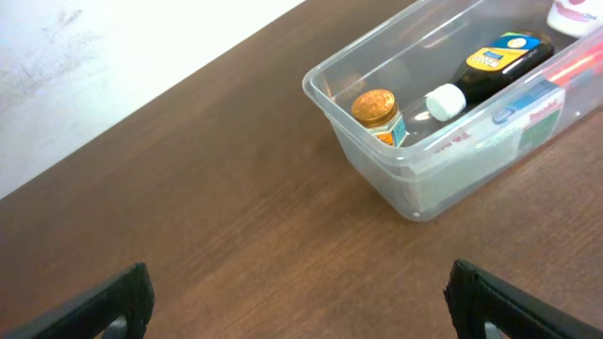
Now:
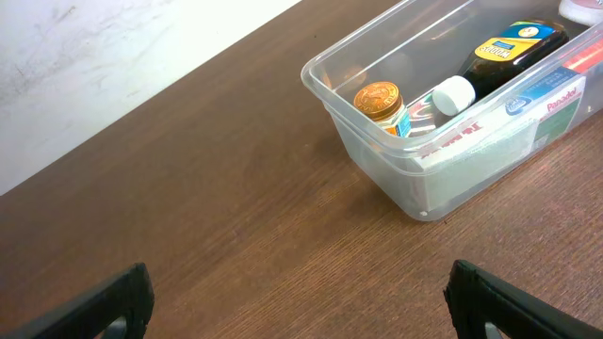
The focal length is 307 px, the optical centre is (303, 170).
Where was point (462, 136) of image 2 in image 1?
[451, 143]
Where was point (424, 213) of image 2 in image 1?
[416, 214]
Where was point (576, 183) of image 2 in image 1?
[556, 186]
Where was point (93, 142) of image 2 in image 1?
[98, 142]
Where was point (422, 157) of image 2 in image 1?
[414, 164]
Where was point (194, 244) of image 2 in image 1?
[200, 242]
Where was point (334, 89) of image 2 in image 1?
[334, 97]
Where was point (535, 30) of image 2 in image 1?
[523, 41]
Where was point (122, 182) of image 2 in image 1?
[128, 181]
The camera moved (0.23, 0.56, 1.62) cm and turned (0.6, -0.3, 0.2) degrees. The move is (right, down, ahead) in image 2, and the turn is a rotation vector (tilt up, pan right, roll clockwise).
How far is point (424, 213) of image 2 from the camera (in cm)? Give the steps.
Same point in image 1: (416, 214)
Lens distortion: small
Corrected for the turn = (416, 214) rotated by (-0.6, 0.3, -0.2) degrees = (418, 217)
Disparity in x = 418 - 424 = -6 px, too small to triangulate
Depth by eye ~ 21.7 cm
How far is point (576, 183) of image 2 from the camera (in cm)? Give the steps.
Same point in image 1: (556, 186)
Lens distortion: small
Corrected for the turn = (556, 186) rotated by (-0.6, 0.3, -0.2) degrees = (559, 188)
Disparity in x = 559 - 576 = -17 px
Pixels from centre = 559 - 303 = 256 px
Depth = (focal length * move right - pixels from centre * move ahead) / disparity = (307 * 0.23 - 256 * 1.62) / (-17) = (70.61 - 414.72) / (-17) = -344.11 / (-17) = 20.2 cm
